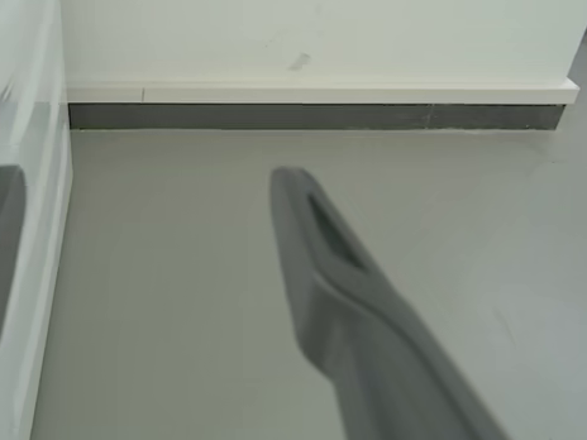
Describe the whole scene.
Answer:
A grey gripper finger reaches in over a smooth, plain grey floor, with part of another at the left edge. At the back is a pale wall or panel with a white ledge and a dark strip beneath it. Shiny translucent sheeting hangs along the left side.
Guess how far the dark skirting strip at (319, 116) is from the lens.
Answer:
around 896 millimetres
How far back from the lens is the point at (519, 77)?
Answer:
around 915 millimetres
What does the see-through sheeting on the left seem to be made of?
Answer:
It seems to be made of thin, clear plastic.
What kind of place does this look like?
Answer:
An indoor room with bare floor
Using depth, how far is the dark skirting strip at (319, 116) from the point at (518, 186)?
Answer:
around 263 millimetres
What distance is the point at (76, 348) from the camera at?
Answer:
around 588 millimetres
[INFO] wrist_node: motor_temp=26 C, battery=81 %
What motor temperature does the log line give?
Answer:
The log line gives a motor temperature of 26 C.
